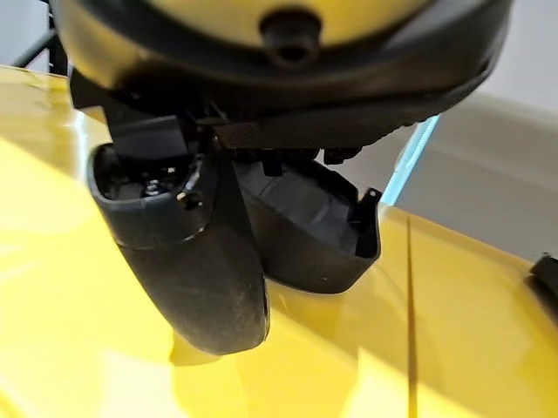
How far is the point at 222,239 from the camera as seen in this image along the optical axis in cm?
6.1

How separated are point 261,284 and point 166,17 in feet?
0.213

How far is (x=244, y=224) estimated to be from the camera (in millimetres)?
67

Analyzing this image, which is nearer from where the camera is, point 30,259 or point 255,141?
point 255,141

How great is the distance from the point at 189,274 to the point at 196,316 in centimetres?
1.6

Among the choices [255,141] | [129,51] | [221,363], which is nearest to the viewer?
[129,51]

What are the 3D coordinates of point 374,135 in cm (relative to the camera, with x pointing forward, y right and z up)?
(6.8, 2.5, 2.1)

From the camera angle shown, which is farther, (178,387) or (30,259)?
(30,259)

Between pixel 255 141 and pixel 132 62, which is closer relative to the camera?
pixel 132 62

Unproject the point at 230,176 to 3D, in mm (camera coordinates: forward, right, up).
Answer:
(63, -12, 10)

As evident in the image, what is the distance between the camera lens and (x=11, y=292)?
0.349 feet

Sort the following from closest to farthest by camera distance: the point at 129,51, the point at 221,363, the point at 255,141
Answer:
the point at 129,51, the point at 255,141, the point at 221,363

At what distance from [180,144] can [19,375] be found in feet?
0.318

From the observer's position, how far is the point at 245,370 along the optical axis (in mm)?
98

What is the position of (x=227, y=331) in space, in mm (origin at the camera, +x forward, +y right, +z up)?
(75, -15, -33)

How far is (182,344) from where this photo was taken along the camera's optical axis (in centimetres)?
10.1

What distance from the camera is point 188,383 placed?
0.296 feet

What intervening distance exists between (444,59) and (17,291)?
16.2cm

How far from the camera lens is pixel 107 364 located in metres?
0.092

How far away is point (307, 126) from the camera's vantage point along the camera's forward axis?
0.061m

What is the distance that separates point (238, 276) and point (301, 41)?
53 millimetres

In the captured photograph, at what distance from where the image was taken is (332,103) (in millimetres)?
53
